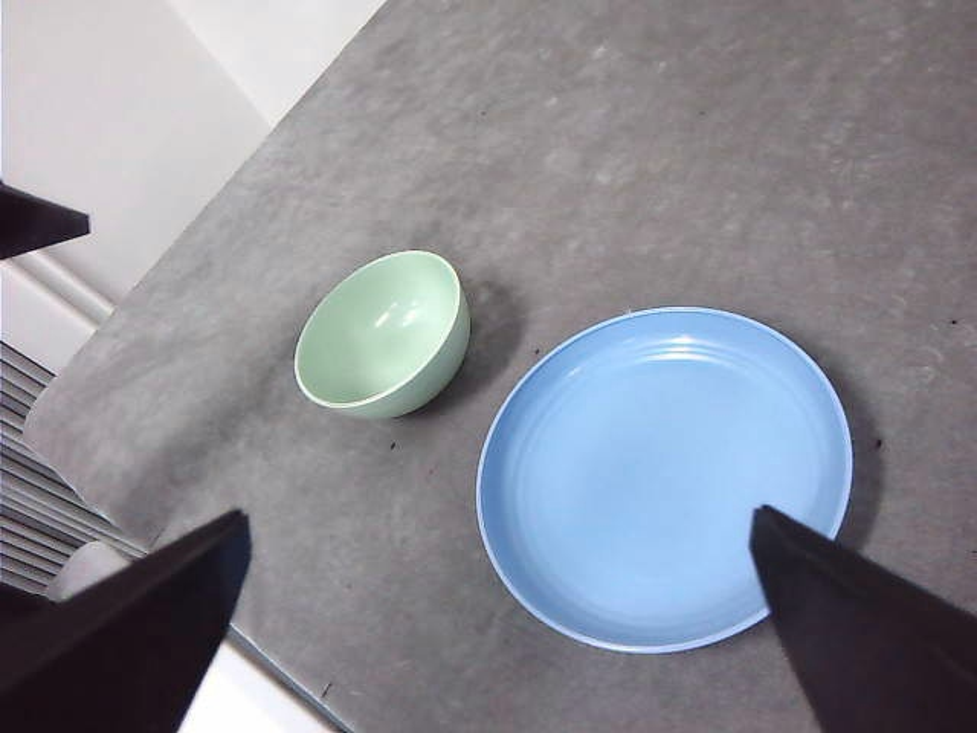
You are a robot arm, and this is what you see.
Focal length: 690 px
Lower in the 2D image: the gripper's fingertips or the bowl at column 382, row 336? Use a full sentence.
The gripper's fingertips are lower in the 2D image.
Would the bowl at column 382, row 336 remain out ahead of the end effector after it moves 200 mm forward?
Yes
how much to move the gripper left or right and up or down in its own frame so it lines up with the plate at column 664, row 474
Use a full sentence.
Go 90 mm to the right and 122 mm down.
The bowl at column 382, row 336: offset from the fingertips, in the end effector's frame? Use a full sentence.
The fingertips will meet the bowl at column 382, row 336 after a gripper-frame move of 95 mm to the left, 106 mm down and 418 mm forward.
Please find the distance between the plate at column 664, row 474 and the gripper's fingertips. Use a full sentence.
The plate sits 275 mm from the gripper's fingertips.
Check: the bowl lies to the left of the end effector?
Yes
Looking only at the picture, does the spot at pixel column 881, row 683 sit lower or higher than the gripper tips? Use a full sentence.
The spot at pixel column 881, row 683 is lower in the picture.
